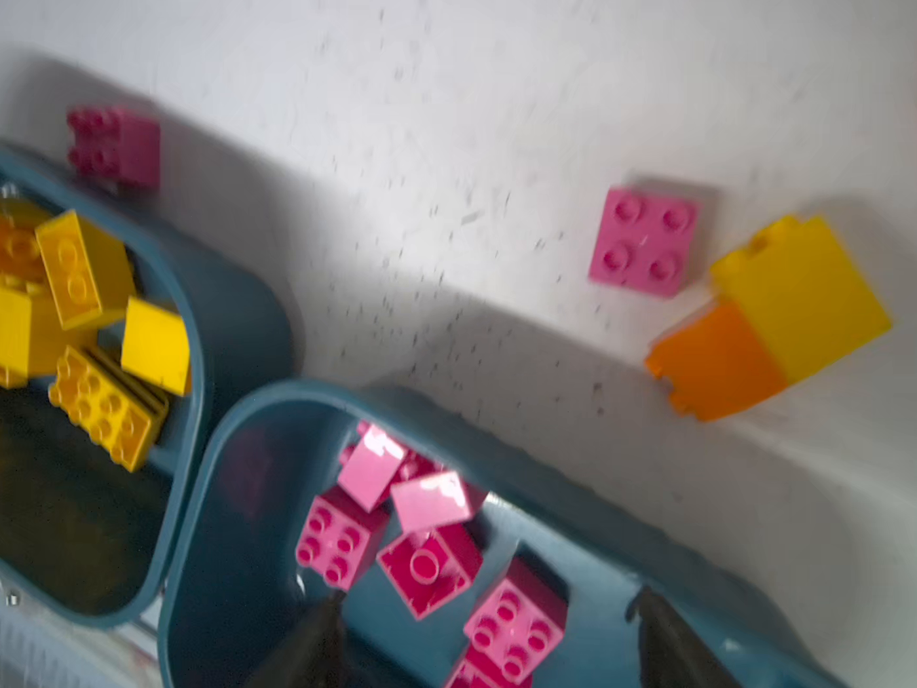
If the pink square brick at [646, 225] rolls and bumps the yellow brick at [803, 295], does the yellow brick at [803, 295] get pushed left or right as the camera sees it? right
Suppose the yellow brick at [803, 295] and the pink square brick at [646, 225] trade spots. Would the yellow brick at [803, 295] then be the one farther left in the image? yes
